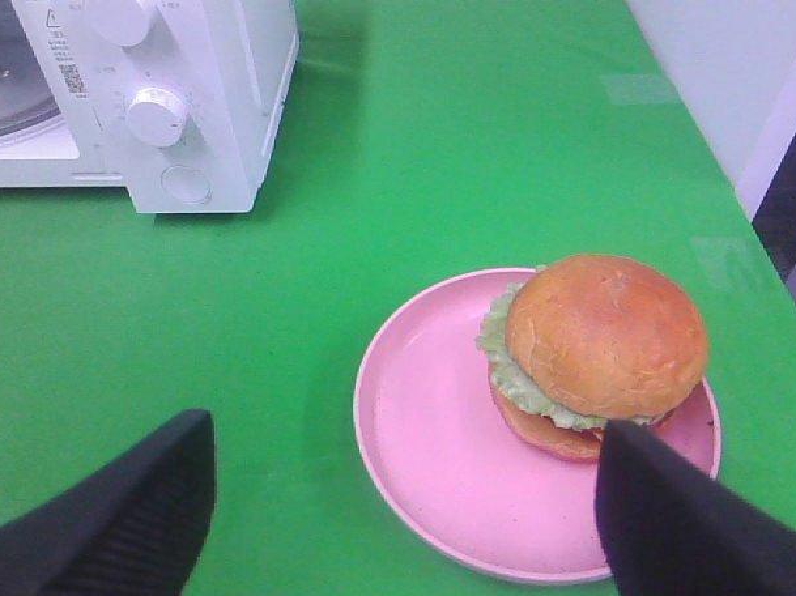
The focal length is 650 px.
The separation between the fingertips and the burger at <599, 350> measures 235 millimeters.
